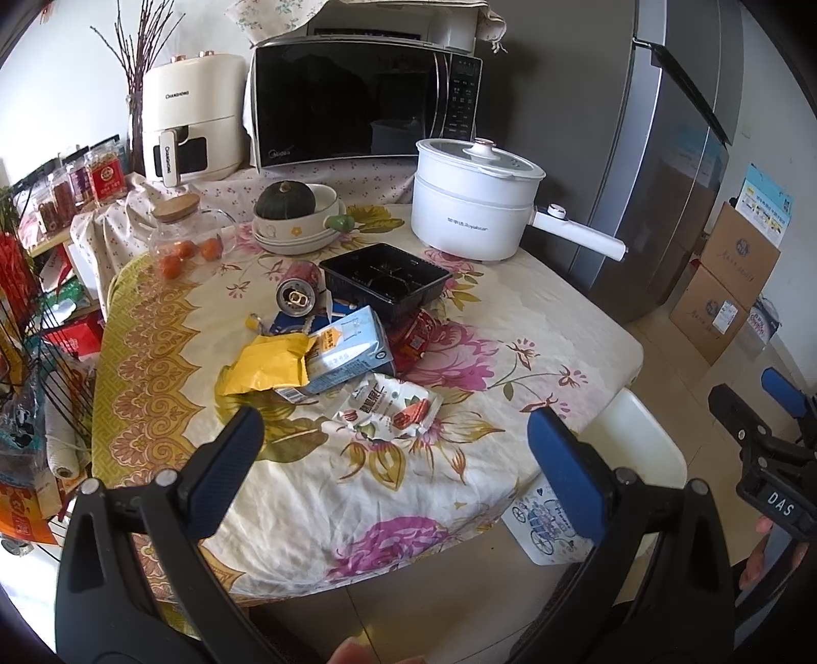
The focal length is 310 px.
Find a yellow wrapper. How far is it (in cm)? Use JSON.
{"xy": [268, 364], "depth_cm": 28.0}
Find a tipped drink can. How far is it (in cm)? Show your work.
Position in the image: (297, 295)
Opposite edges: (278, 285), (318, 291)
Size in the image = sqrt((318 - 278)^2 + (291 - 285)^2) = 40 px
Actual size: about 4.8 cm
Distance from the camera = focal length * actual size / size in the image = 310 * 4.8 / 40 = 37.2 cm
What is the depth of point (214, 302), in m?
0.406
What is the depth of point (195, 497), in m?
0.060
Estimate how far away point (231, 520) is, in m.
0.207
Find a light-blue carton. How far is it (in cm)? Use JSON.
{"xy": [350, 349], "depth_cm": 27.5}
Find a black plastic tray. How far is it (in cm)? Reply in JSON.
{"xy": [386, 276], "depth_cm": 35.3}
